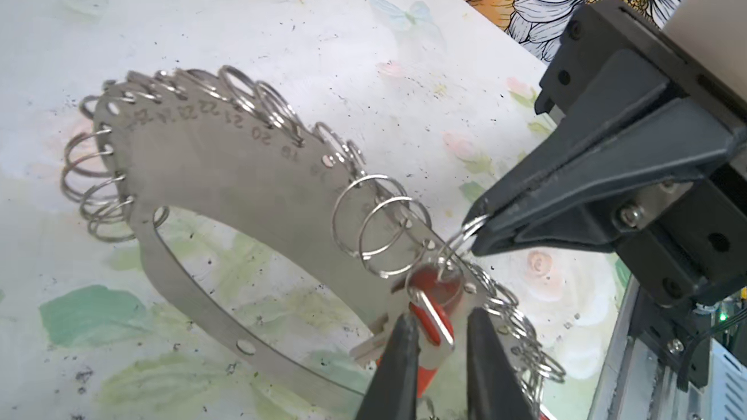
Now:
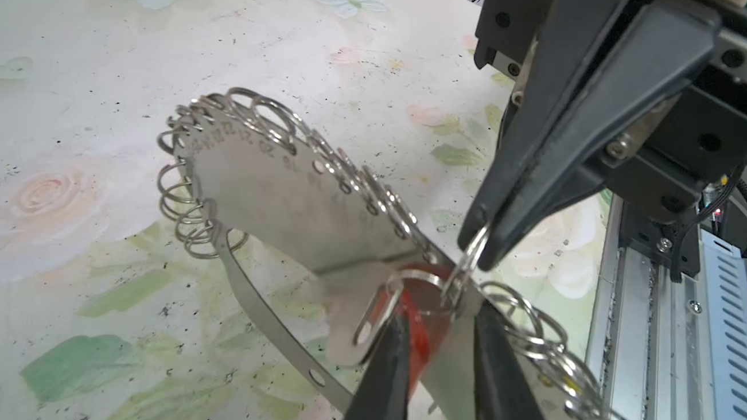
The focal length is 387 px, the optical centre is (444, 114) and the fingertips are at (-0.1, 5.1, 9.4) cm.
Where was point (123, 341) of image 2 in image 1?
[139, 302]
